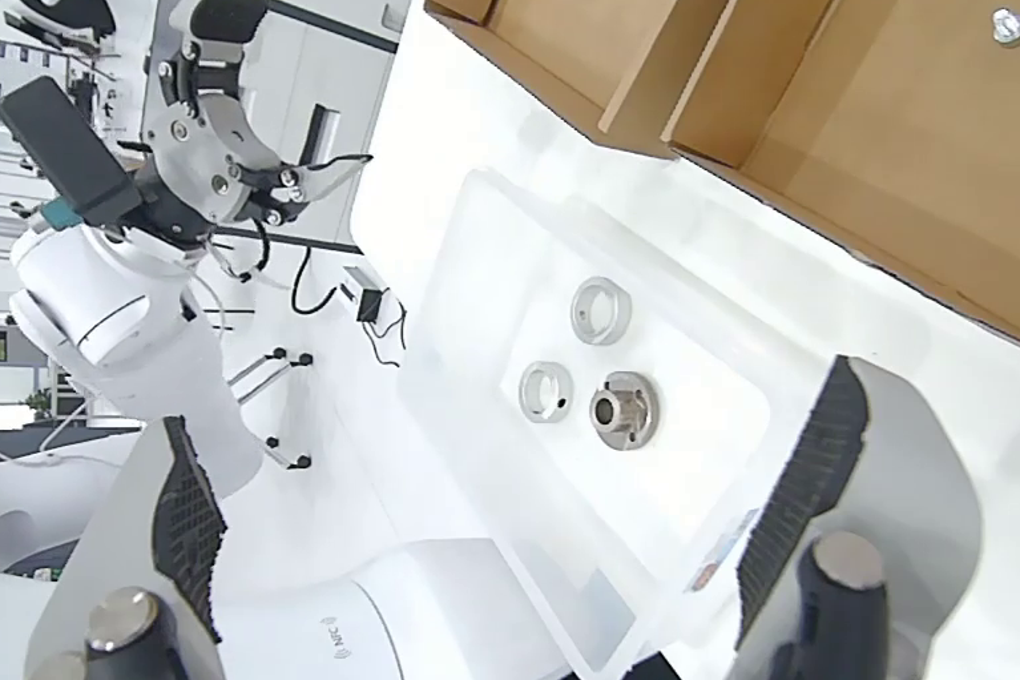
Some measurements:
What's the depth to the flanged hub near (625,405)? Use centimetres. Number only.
43.1
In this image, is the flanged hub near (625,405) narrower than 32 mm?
no
